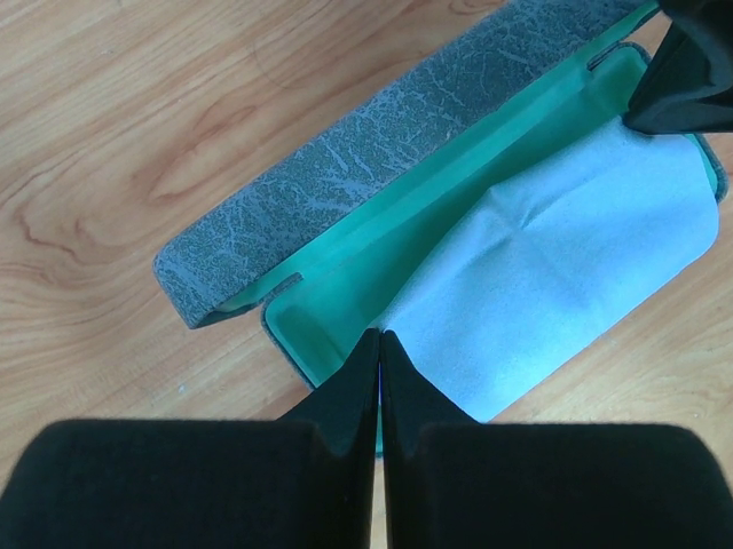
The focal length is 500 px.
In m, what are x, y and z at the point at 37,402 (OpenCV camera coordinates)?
(-0.115, 0.045, 0.174)

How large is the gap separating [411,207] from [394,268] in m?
0.022

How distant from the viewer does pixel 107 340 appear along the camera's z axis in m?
0.175

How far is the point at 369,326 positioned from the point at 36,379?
119mm

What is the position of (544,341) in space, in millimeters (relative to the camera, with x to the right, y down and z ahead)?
(61, 23, 168)

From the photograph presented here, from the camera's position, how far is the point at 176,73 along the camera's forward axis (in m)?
0.172

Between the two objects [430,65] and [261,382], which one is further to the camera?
[261,382]

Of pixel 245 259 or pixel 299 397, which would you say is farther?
pixel 299 397

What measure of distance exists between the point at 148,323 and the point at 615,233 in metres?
0.166

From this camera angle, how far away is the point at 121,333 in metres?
0.175

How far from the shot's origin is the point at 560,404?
190 millimetres

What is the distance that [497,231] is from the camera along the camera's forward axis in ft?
0.542

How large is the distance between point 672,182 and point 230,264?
15.2cm

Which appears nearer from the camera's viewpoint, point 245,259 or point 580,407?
point 245,259

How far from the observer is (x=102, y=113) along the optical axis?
17.1 cm

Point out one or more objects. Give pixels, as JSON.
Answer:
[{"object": "grey case", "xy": [344, 217]}]

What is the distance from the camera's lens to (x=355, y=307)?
0.581ft

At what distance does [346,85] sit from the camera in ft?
0.579
